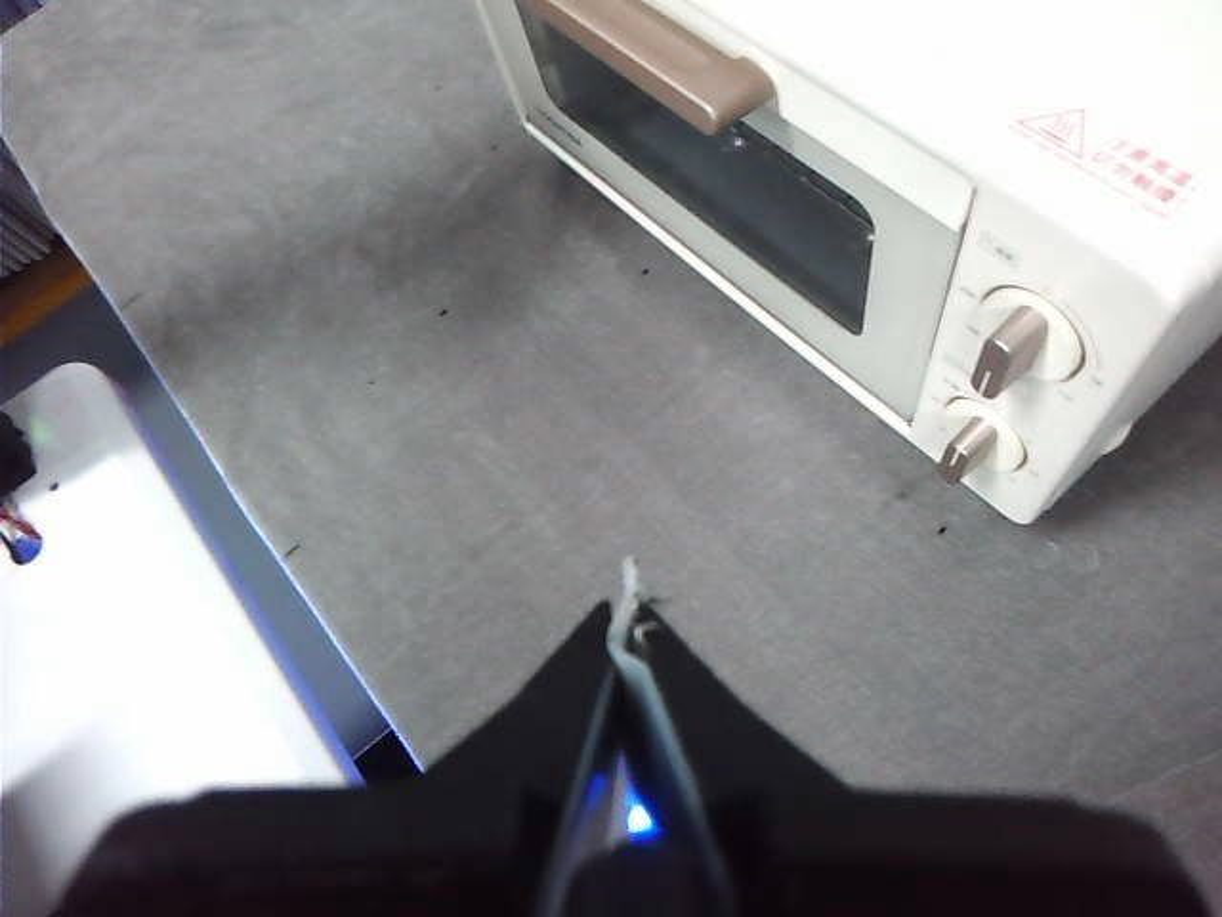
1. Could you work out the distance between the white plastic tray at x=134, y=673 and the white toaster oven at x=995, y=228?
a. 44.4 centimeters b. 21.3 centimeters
a.
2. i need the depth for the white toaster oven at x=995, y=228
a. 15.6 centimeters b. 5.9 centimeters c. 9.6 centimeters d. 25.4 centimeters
d.
